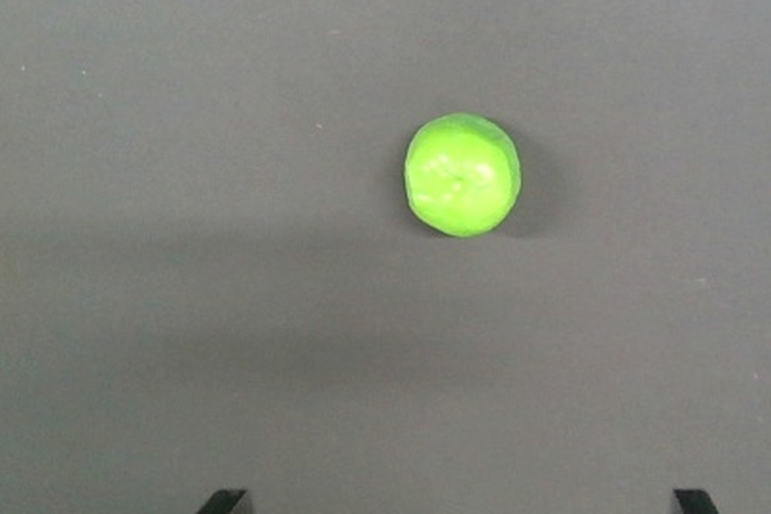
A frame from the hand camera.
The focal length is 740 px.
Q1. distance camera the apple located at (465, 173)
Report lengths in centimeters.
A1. 44.4 cm

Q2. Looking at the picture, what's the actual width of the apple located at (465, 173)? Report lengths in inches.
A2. 2.9 in

